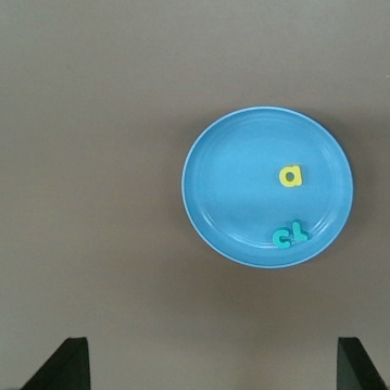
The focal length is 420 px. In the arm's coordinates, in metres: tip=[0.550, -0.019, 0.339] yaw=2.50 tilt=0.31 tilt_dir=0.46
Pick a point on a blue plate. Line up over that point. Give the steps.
Blue plate: pixel (216, 195)
Going straight down, the gripper lands at: (273, 134)
Error right in the picture: about -0.069 m
Error up in the picture: about -0.074 m
Picture right, in the arm's axes = (cos(yaw), sin(yaw)) = (cos(2.50), sin(2.50)) = (-0.801, 0.598)
Picture up, in the arm's axes = (-sin(yaw), cos(yaw)) = (-0.598, -0.801)
Move = error right * picture right + error up * picture up = -0.069 * (-0.801, 0.598) + (-0.074) * (-0.598, -0.801) = (0.100, 0.018) m
Target = tip + move = (0.550, -0.019) + (0.100, 0.018) = (0.650, -0.001) m
Distance to move = sqrt(0.100^2 + 0.018^2) = 0.102 m
Already lined up (within 0.02 m)? 0.102 >= 0.02, so no
